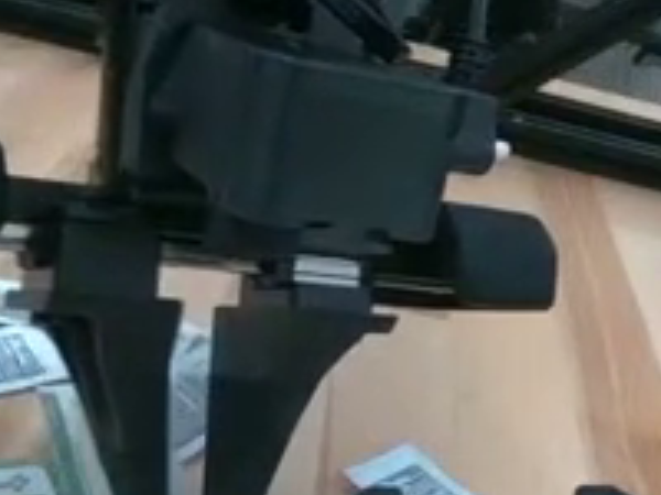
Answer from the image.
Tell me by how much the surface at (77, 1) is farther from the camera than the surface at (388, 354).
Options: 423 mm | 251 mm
251 mm
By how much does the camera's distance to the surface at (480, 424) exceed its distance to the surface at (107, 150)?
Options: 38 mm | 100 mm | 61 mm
100 mm
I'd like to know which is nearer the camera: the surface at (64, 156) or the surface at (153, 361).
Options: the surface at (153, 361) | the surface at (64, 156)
the surface at (153, 361)
